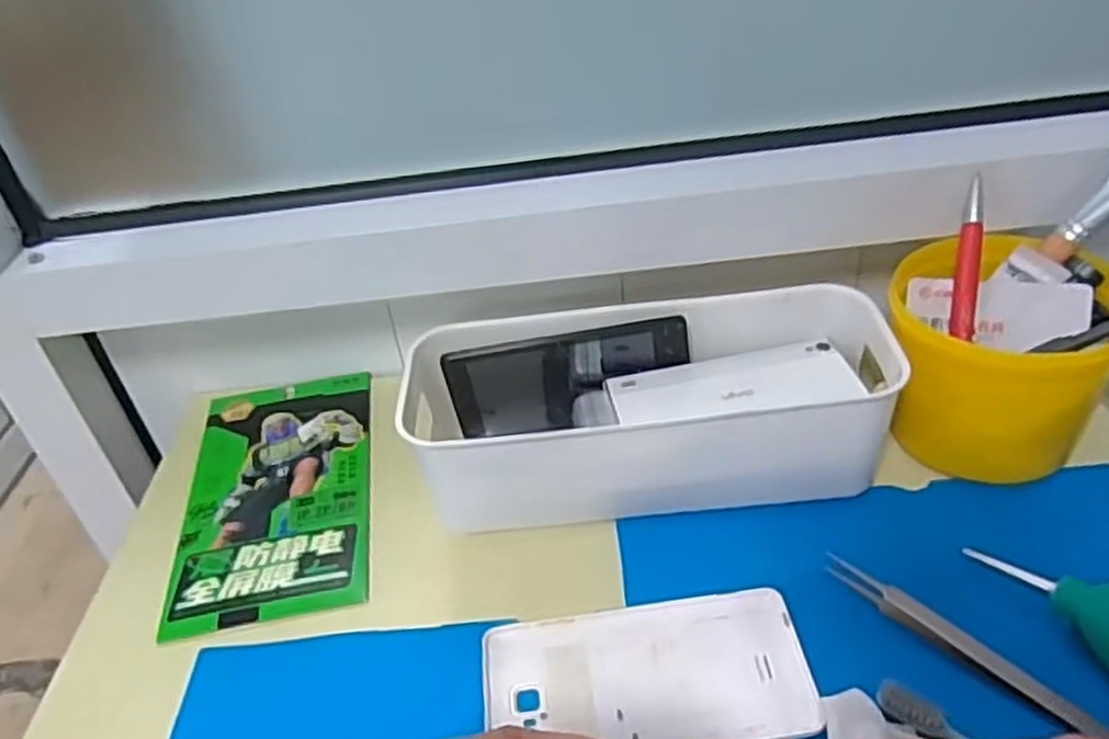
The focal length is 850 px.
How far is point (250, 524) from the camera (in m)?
0.498
